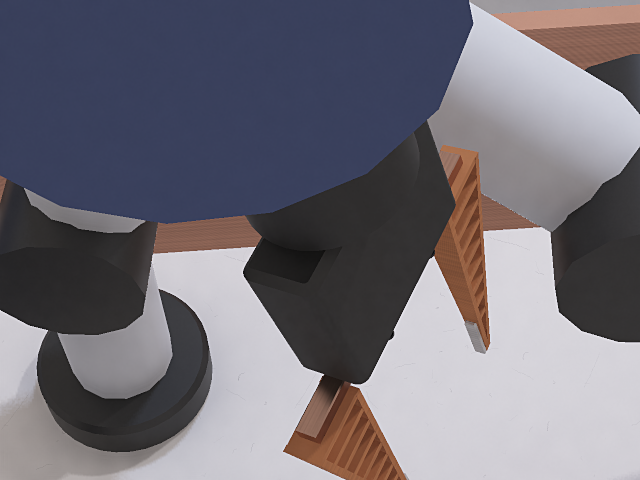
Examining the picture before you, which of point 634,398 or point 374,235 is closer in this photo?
point 374,235

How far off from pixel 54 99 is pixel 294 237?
112 mm

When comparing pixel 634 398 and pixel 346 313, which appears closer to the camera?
pixel 346 313

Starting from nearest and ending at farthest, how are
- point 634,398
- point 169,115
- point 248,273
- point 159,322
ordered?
point 169,115
point 248,273
point 159,322
point 634,398

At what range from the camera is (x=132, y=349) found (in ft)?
2.436

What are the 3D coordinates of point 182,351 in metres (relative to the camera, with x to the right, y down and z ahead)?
(-0.098, 0.080, 0.808)

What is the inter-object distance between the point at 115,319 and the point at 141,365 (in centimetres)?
10.0

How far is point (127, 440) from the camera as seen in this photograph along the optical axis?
2.569 feet

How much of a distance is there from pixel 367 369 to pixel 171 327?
0.471m

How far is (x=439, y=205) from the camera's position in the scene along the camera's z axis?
386mm

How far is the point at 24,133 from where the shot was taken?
9.10 inches

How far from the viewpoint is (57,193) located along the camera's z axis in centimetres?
24.8

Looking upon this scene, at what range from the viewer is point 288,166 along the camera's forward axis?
249 mm

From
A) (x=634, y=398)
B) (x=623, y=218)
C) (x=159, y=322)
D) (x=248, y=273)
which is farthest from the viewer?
(x=634, y=398)

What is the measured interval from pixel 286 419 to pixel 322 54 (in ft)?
2.018

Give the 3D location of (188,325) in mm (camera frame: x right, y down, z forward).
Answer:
(-96, 62, 821)

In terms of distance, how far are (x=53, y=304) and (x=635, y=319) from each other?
0.330 m

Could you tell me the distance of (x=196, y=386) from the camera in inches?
31.28

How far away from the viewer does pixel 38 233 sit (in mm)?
617

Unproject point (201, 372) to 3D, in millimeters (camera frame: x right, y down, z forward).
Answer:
(-84, 94, 800)

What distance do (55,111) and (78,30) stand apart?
2.3 cm

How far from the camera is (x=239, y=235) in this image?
3.565ft

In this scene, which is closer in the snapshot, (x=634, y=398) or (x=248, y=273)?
(x=248, y=273)
